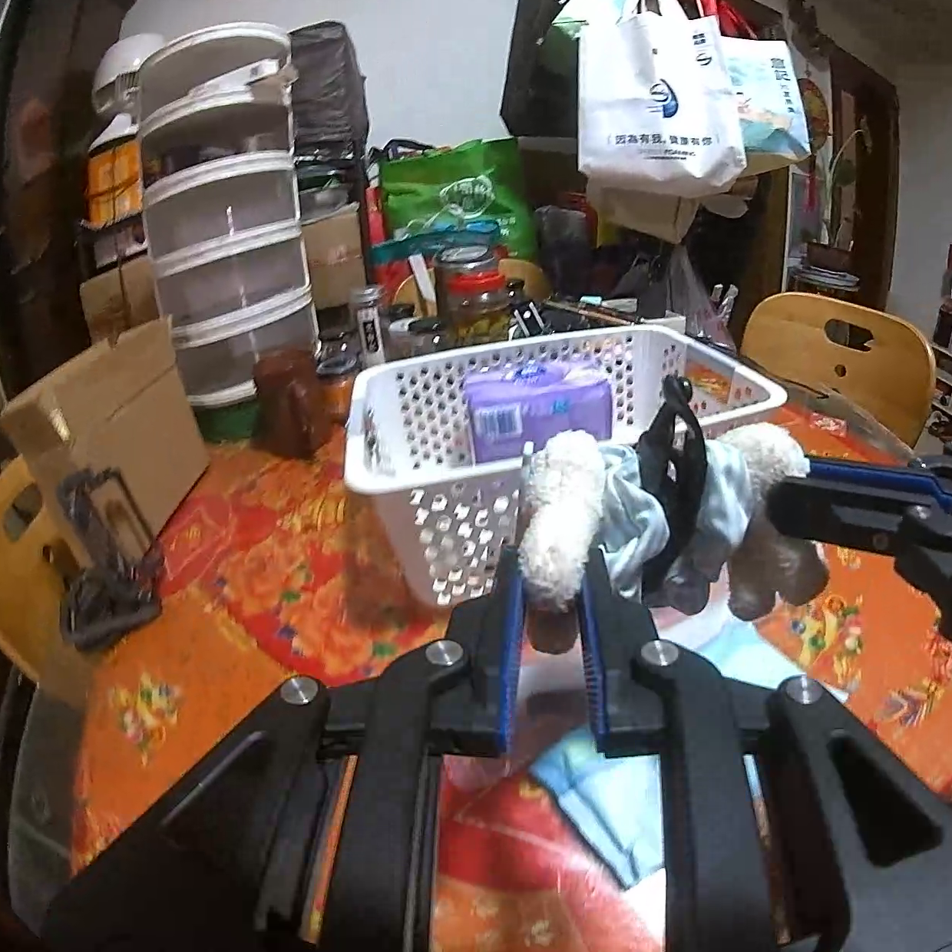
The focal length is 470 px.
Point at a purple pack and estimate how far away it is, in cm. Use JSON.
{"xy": [535, 408], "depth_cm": 40.7}
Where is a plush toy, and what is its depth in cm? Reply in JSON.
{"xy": [608, 507], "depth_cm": 11.9}
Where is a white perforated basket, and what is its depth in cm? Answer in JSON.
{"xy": [424, 446], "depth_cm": 48.5}
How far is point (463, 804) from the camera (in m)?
0.209
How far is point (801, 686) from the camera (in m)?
0.064
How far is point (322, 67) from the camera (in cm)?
74.8
